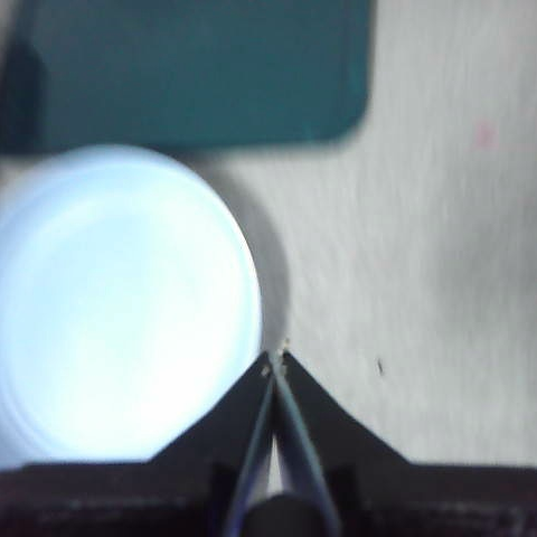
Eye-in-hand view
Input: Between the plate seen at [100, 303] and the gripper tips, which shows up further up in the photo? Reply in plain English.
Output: The plate seen at [100, 303] is further up in the photo.
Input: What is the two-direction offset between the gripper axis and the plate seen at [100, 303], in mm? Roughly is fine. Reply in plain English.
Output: You'd move 108 millimeters left and 61 millimeters down.
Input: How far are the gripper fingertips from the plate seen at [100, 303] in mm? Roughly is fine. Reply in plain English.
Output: roughly 215 millimeters
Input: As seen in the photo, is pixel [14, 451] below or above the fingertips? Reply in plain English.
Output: Pixel [14, 451] appears below the fingertips in the photo.
